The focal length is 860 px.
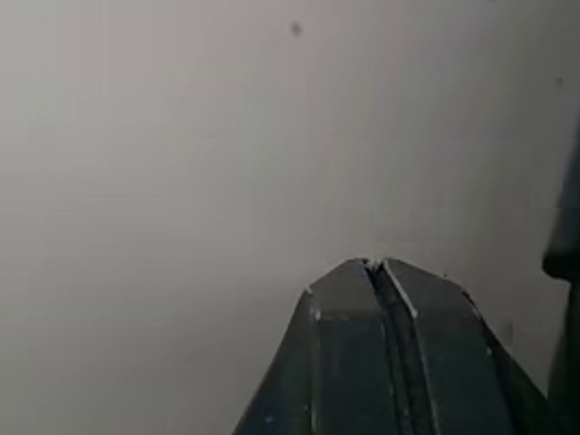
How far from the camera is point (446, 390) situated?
0.067 m

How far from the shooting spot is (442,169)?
0.104 meters

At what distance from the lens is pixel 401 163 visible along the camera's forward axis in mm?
107

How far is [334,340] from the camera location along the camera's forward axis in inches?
2.80

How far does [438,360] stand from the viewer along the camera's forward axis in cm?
7.0

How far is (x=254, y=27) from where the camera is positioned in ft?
0.420
